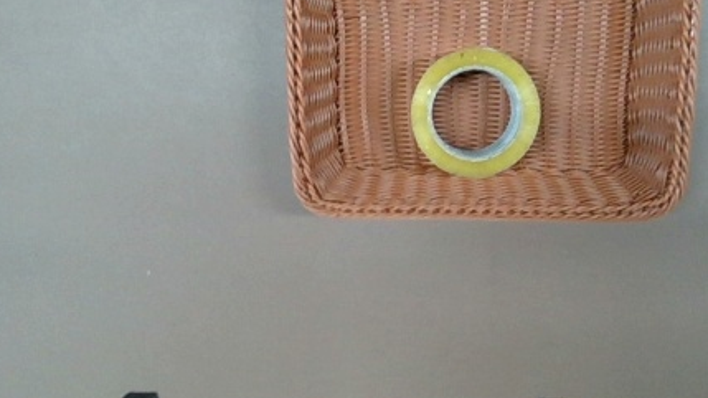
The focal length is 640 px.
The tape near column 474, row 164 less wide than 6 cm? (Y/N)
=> N
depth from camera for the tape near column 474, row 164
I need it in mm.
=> 587 mm
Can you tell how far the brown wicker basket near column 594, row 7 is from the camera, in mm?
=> 585 mm
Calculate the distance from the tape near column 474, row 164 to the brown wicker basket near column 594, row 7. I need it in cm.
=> 18.1 cm
